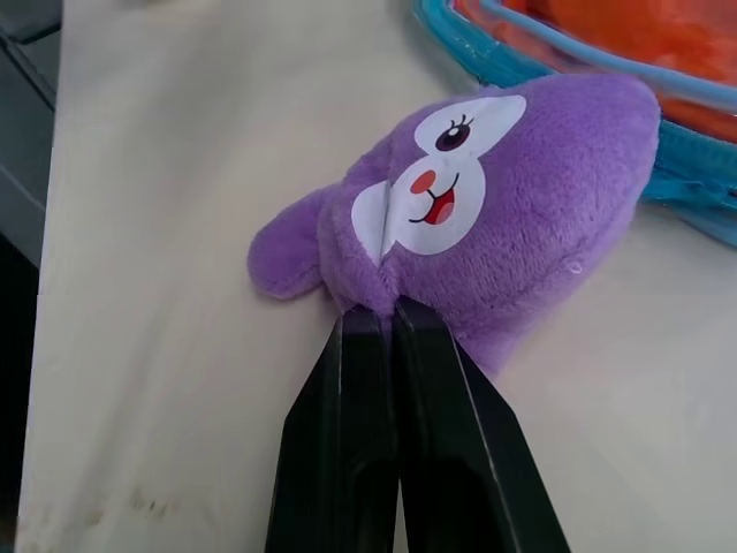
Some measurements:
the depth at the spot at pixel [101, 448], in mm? Roughly 115 mm
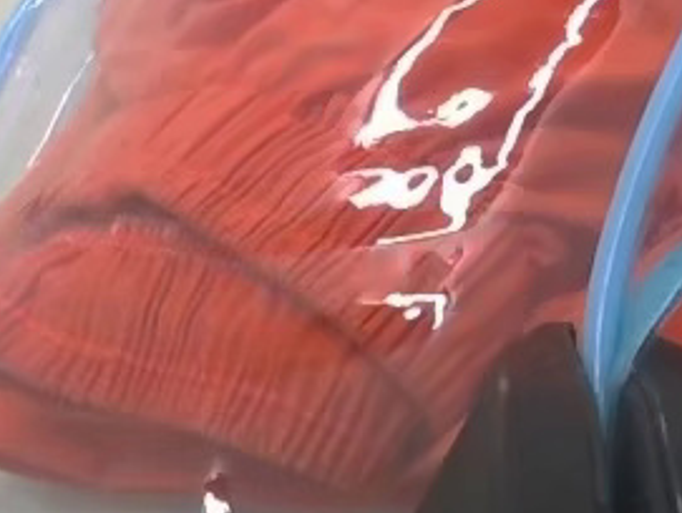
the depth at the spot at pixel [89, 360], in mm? Roughly 153 mm
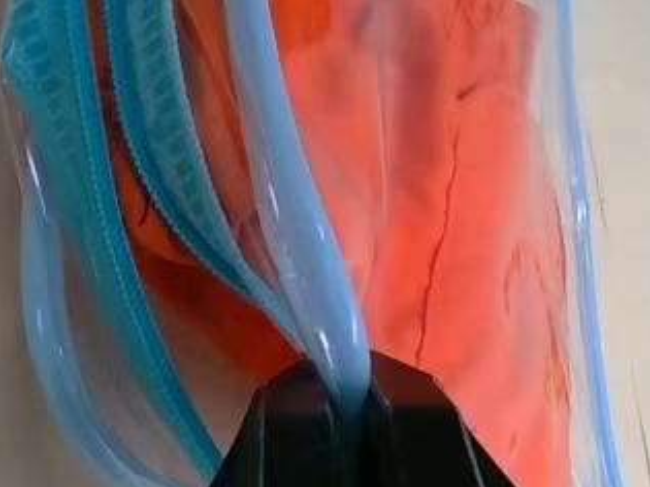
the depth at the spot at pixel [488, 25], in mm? Roughly 206 mm
